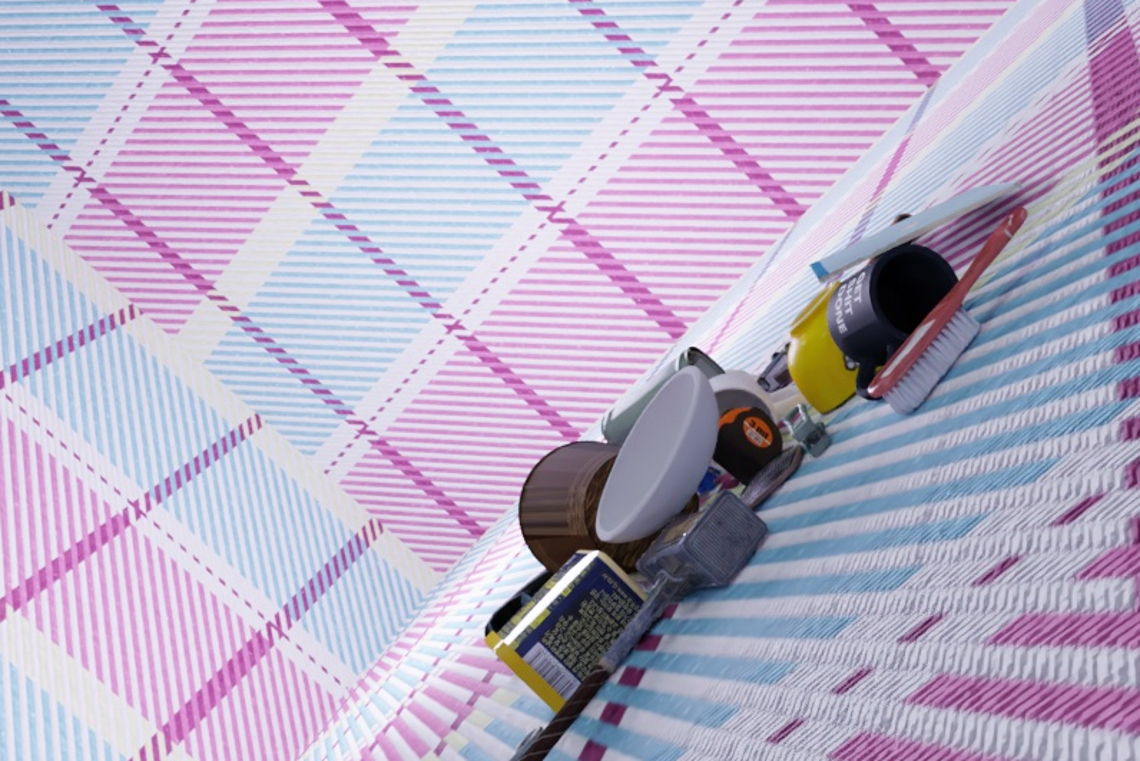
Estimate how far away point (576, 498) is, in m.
1.086
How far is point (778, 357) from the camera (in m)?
1.250
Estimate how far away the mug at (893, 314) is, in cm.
93.5
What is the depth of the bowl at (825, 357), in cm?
105.2
